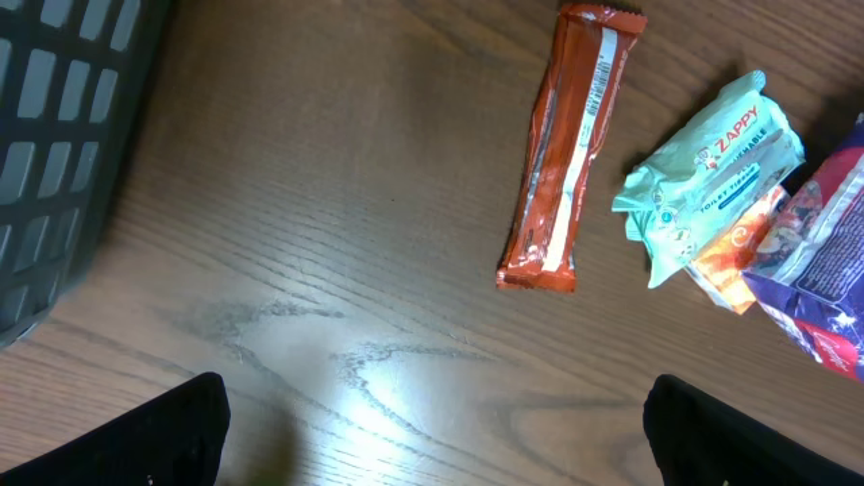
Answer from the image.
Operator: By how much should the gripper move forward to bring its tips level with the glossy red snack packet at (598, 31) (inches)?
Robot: 8.3 inches in the pointing direction.
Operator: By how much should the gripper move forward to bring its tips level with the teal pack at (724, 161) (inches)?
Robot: 7.0 inches in the pointing direction.
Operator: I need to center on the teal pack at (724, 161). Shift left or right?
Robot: Right, as far as I can tell.
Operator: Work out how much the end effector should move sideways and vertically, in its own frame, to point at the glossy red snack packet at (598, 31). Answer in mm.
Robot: Move 95 millimetres to the right and 72 millimetres up.
